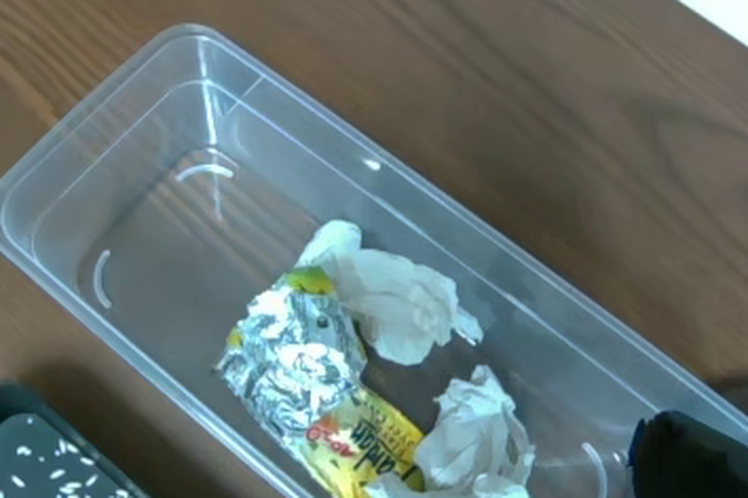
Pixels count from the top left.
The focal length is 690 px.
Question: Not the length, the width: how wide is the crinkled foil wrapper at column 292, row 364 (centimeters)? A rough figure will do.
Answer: 7 centimeters

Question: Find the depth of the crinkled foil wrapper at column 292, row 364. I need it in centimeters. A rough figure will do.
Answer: 31 centimeters

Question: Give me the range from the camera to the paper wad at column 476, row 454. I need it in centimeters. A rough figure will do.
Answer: 32 centimeters

